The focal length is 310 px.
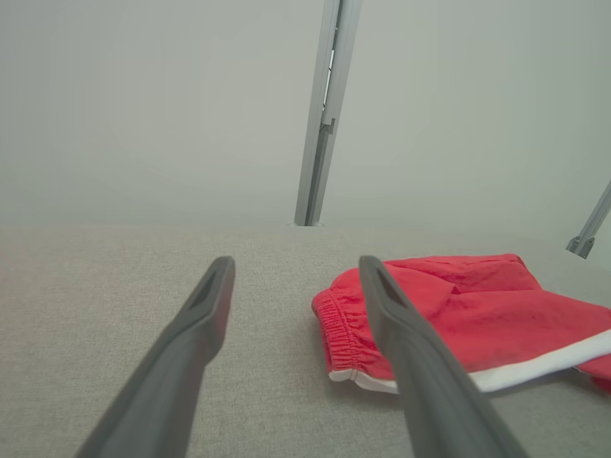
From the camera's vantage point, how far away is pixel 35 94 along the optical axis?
0.553 metres

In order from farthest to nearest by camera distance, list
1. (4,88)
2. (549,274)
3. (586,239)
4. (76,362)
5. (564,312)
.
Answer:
1. (586,239)
2. (4,88)
3. (549,274)
4. (564,312)
5. (76,362)

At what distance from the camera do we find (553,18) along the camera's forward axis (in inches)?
28.16

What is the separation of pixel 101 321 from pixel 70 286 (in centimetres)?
6.6

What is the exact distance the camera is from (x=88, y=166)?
24.74 inches

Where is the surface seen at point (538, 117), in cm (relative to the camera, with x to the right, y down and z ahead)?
(61.7, -29.7, 82.5)

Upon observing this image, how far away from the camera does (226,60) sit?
0.609m

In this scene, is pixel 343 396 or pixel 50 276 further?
pixel 50 276

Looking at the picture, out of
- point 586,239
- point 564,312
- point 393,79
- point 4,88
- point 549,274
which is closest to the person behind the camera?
point 564,312

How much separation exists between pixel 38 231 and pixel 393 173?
0.721 m

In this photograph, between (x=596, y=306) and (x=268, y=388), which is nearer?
(x=268, y=388)

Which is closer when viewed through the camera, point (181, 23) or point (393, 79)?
point (181, 23)

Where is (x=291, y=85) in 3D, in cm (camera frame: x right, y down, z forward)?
(-3.0, -29.9, 66.0)

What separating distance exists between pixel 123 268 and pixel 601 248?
142.2cm

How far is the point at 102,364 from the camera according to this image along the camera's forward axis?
0.694ft

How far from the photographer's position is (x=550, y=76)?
0.781 m

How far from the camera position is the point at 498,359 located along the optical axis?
9.27 inches

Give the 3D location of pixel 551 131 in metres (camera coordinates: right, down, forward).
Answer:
(0.678, -0.270, 0.855)

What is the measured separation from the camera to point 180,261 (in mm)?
344

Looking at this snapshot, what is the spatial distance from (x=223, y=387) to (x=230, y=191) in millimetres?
565

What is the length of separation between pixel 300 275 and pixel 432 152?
24.30 inches

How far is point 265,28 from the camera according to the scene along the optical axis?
60.3cm

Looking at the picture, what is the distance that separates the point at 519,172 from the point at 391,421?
3.048 ft
